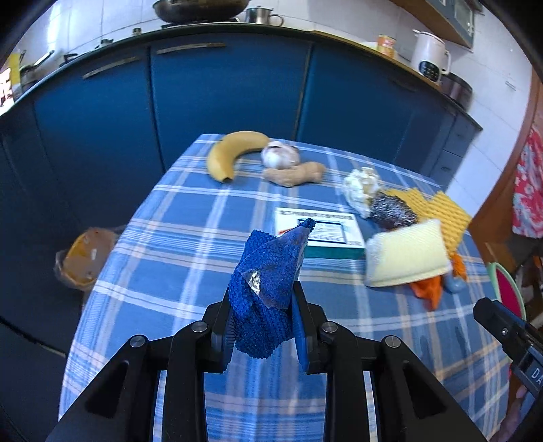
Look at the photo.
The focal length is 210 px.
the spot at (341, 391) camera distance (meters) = 0.047
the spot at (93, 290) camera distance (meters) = 0.145
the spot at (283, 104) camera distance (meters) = 0.477
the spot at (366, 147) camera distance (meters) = 0.648
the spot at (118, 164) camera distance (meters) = 0.451
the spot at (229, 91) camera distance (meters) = 0.417
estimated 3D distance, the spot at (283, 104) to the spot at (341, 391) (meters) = 0.577
